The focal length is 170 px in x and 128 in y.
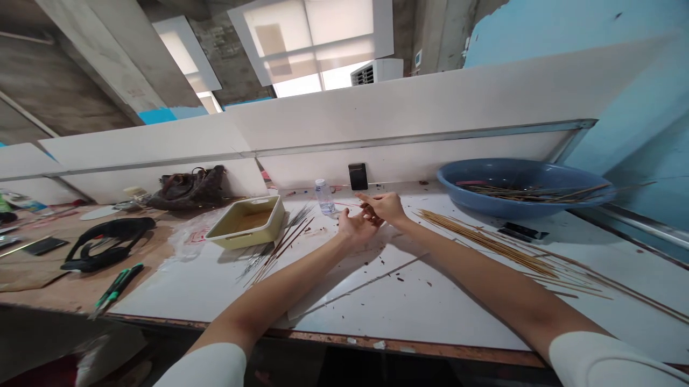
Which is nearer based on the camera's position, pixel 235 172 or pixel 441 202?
pixel 441 202

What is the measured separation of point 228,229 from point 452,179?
2.965ft

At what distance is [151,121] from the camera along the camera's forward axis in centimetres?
197.8

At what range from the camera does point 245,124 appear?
663mm

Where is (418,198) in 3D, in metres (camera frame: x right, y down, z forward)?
(0.315, 0.025, 0.672)

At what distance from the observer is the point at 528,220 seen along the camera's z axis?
1.660 feet

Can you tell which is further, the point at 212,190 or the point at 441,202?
the point at 212,190

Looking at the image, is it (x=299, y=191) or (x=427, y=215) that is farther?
(x=299, y=191)

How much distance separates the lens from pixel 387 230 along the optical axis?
50.7 cm

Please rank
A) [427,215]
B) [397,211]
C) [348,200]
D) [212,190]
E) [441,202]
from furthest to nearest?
1. [212,190]
2. [348,200]
3. [441,202]
4. [427,215]
5. [397,211]

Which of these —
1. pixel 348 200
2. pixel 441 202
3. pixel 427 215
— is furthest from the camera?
pixel 348 200

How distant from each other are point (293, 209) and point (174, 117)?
2.599 metres

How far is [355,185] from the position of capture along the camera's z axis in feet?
2.552

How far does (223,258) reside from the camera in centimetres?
51.1

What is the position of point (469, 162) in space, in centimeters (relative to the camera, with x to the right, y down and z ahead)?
(50.0, -15.8, 64.8)

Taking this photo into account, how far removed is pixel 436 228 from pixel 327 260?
347mm

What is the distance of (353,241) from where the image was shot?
15.70 inches

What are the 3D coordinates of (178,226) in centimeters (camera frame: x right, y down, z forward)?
(-62.4, 17.1, 64.1)

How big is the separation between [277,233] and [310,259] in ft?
0.842

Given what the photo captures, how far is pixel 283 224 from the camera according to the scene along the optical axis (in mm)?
623

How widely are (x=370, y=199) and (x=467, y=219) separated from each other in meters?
0.359

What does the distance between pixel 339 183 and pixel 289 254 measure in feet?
1.699

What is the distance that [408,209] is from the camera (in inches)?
24.01
